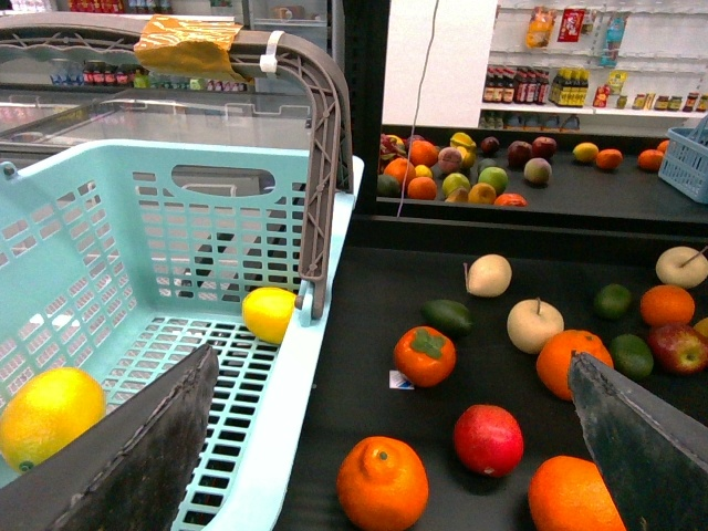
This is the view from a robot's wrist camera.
Q1. Find a pale turquoise slotted plastic basket. Give the pixel, then the depth in centimeters.
A1. (134,245), 47.3 centimeters

Q2. Does the camera see the spot at (680,279) at a greater distance than the spot at (488,168)? Return a boolean.
A2. False

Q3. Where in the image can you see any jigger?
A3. I'd need a view that shows the jigger, and this one doesn't.

Q4. Where in the image do you see a small yellow oval lemon, and how far from the camera (in centimeters)?
A4. (268,315), 44.1 centimeters

Q5. At which pixel can you see any larger yellow-orange lemon, and how far away, in centimeters?
A5. (48,415), 30.7 centimeters

Q6. What's the camera's distance to the spot at (154,153)? [centimeters]
A6. 43.1 centimeters

